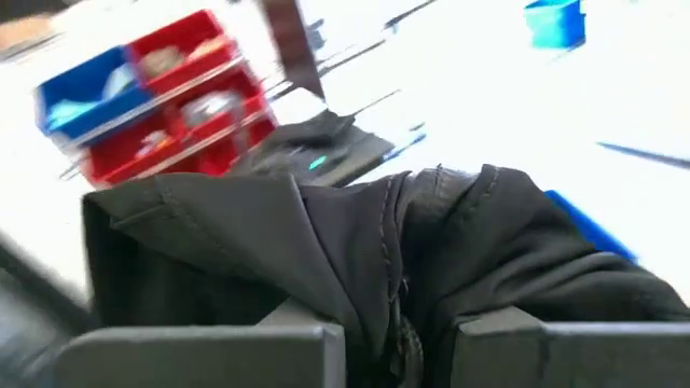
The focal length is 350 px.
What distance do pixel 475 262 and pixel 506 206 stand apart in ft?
0.050

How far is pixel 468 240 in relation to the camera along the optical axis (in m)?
0.078

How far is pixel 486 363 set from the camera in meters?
0.050

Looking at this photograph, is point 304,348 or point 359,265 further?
point 359,265

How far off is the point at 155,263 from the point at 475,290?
9.2 centimetres

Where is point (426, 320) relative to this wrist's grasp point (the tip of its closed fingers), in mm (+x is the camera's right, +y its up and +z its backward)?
(7, -8, 35)

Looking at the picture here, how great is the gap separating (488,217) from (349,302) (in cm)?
3.7

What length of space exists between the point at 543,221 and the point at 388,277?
39mm

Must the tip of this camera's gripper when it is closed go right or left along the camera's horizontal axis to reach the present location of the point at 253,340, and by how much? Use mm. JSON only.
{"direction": "left", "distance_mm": 20}

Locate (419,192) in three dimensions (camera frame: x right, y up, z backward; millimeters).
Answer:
(17, 1, -81)

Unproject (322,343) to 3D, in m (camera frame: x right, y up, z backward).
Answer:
(-0.002, -0.015, -0.035)

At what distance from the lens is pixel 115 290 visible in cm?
10.9

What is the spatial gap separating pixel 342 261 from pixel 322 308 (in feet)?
0.049

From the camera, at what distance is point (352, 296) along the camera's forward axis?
72 mm

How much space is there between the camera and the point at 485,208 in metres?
0.080

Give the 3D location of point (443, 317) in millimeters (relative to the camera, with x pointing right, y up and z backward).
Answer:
(18, -23, -66)

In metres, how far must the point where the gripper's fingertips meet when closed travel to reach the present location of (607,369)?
0.075

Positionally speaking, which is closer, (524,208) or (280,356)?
(280,356)

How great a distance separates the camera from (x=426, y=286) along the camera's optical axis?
75 millimetres

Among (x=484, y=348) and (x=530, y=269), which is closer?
(x=484, y=348)

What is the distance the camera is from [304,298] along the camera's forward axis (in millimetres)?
67

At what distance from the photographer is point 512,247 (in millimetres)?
78

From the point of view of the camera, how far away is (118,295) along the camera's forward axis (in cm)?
10.9
